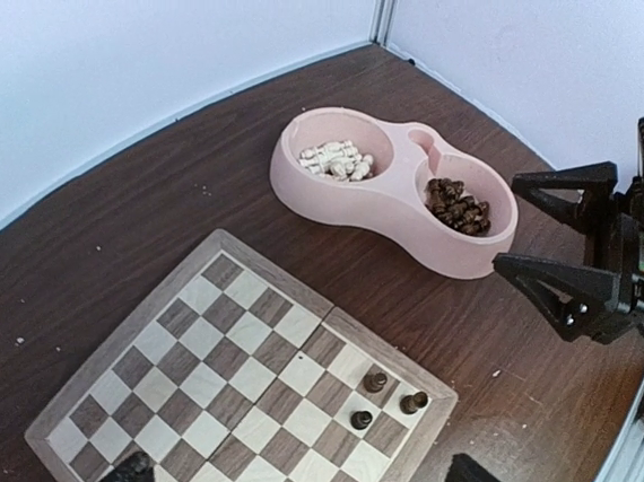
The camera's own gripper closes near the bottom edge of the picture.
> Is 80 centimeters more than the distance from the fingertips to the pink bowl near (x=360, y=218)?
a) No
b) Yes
b
